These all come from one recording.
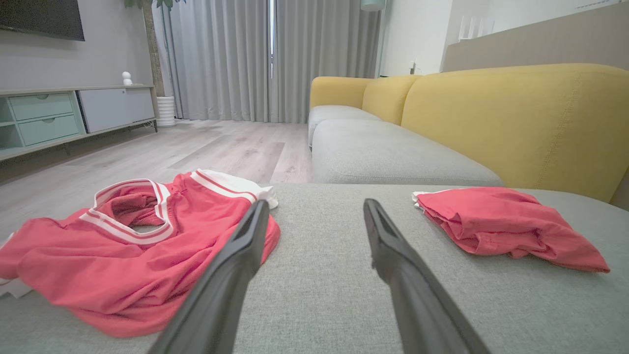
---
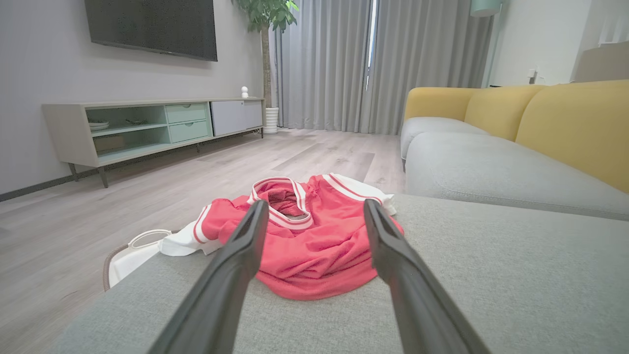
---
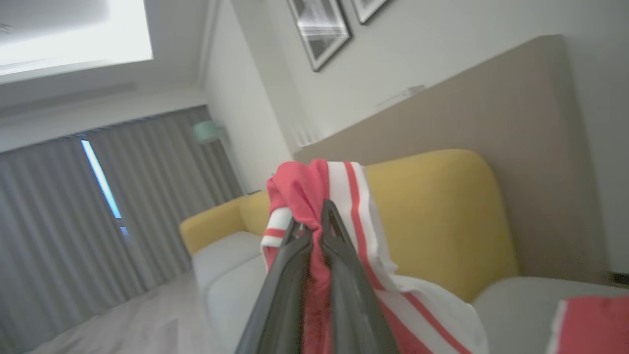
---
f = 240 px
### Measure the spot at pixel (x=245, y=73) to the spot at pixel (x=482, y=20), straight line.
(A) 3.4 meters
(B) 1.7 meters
B

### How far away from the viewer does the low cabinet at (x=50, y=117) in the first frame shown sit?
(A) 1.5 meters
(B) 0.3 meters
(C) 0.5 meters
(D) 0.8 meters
A

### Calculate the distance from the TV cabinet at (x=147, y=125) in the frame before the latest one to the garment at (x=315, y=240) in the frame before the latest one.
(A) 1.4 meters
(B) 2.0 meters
B

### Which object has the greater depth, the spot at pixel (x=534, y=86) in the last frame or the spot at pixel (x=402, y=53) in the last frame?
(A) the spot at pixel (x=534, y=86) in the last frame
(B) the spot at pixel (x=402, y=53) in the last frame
B

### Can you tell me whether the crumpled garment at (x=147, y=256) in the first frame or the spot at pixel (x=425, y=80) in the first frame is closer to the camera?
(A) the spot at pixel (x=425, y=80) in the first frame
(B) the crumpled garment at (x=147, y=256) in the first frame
B

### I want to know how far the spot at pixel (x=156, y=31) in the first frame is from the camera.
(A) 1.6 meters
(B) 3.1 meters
B

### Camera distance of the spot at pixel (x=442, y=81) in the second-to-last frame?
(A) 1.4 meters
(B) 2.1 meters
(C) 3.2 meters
C

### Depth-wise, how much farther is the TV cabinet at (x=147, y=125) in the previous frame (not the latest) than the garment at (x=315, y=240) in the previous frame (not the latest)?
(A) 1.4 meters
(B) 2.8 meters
A

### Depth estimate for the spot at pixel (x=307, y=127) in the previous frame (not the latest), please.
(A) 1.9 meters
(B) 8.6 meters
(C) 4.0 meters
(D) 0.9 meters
C

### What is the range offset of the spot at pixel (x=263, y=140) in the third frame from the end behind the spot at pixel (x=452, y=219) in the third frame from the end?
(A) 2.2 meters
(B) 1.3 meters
A

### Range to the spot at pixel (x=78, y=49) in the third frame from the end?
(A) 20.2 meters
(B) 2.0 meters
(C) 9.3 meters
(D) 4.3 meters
B

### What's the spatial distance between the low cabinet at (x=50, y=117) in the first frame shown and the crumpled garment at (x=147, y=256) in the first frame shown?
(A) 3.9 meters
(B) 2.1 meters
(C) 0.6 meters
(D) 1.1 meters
B

